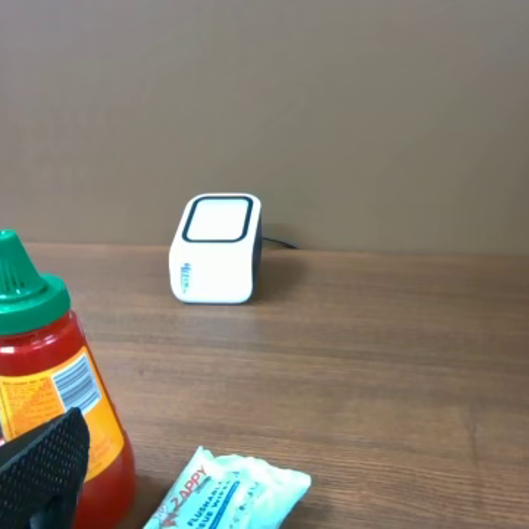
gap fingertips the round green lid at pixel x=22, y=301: 0.185m
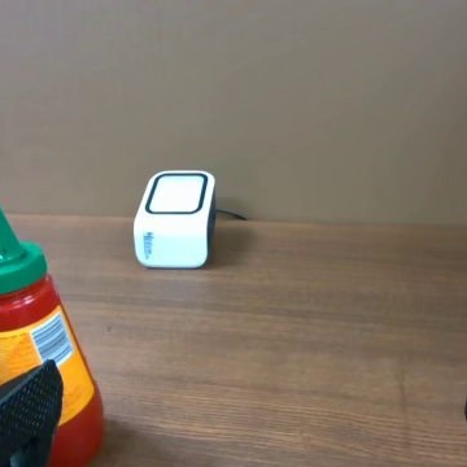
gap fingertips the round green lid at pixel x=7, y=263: 0.186m
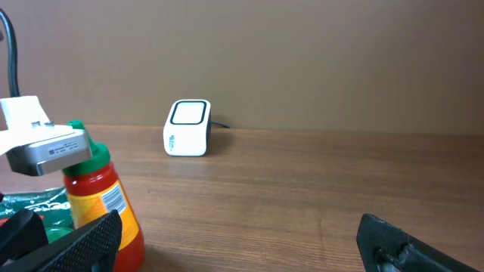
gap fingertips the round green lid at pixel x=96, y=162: 0.180m
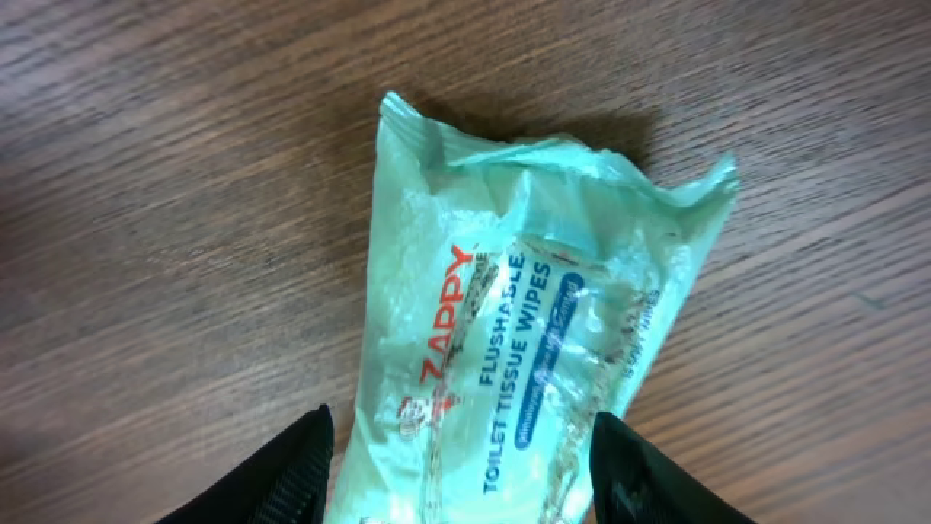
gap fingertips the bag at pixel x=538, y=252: 0.040m
